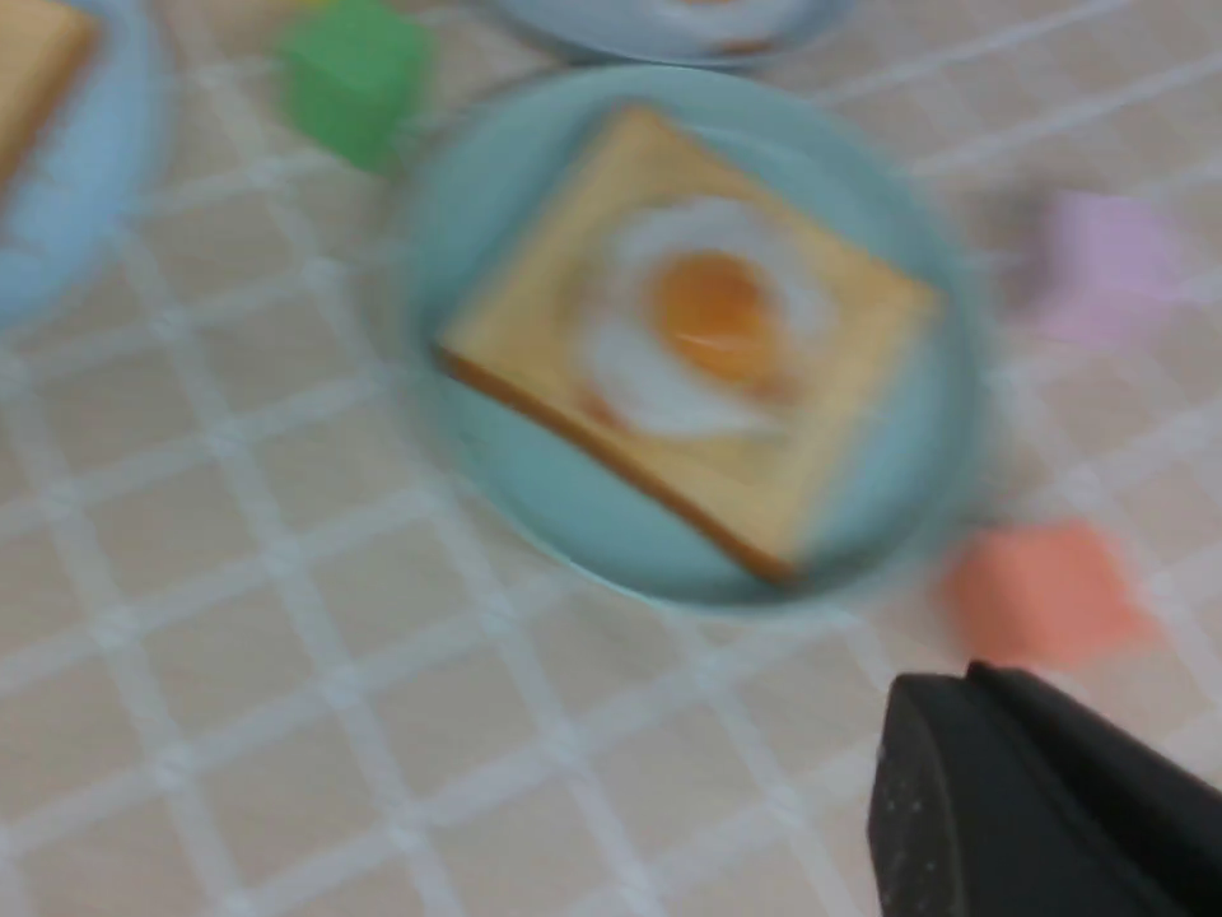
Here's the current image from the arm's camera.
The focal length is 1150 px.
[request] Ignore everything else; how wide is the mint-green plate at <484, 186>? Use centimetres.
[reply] 18.7 centimetres.
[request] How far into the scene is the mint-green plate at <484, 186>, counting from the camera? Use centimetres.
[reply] 37.4 centimetres.
